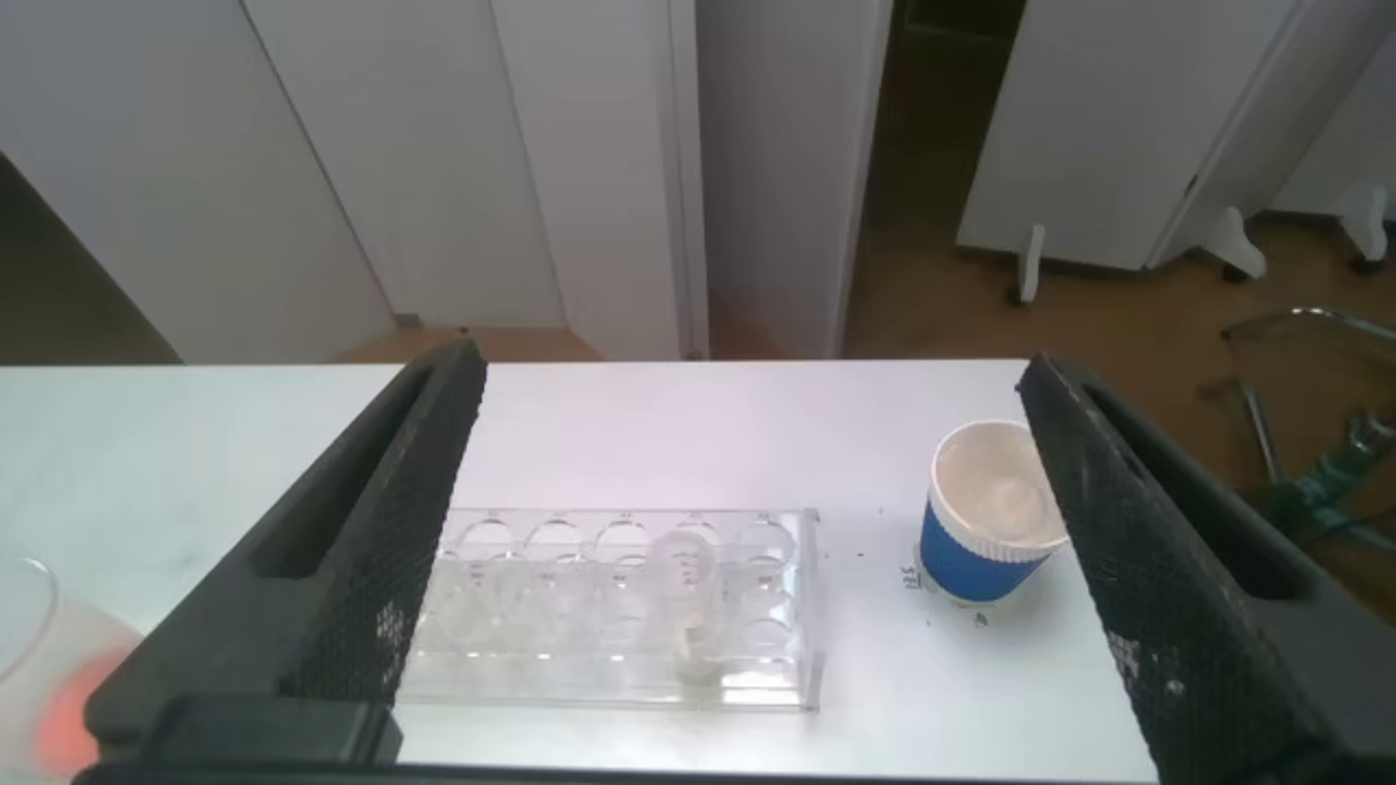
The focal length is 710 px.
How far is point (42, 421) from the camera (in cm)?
53.7
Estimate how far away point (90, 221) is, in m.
1.175
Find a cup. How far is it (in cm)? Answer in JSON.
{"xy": [991, 526], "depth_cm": 34.3}
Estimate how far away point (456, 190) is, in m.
1.345
